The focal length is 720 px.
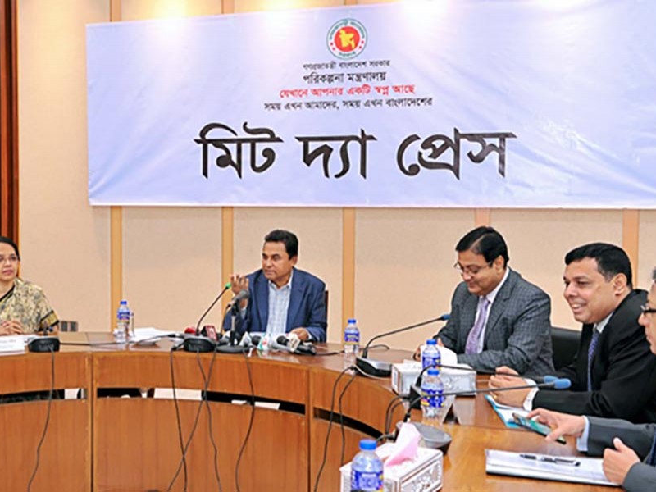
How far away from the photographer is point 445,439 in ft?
5.98

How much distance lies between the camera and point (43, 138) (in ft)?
17.0

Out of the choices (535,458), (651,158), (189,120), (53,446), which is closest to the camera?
(535,458)

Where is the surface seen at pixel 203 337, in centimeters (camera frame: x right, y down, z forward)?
(-56, 41, 321)

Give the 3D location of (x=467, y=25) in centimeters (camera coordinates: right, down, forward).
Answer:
(79, -124, 404)

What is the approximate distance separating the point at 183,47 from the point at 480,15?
1912mm

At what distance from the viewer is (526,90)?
155 inches

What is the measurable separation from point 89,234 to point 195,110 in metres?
1.25

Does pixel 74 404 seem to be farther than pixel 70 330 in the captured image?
No

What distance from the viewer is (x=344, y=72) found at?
4.31 meters

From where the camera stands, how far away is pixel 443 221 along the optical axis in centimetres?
431

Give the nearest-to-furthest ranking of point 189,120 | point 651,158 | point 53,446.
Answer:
1. point 53,446
2. point 651,158
3. point 189,120

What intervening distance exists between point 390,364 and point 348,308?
187 centimetres

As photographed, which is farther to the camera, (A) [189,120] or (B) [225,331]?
(A) [189,120]

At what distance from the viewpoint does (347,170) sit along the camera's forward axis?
171 inches

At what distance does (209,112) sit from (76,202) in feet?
4.18

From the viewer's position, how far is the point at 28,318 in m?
3.72

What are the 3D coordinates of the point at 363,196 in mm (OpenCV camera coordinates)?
(216, -300, 4328)

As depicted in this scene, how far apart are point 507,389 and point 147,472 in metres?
1.74

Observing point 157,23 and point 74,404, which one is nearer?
point 74,404

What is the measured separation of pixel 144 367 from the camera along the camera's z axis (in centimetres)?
314

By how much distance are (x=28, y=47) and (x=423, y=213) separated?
3.13 m

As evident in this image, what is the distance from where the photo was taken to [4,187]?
5.38m
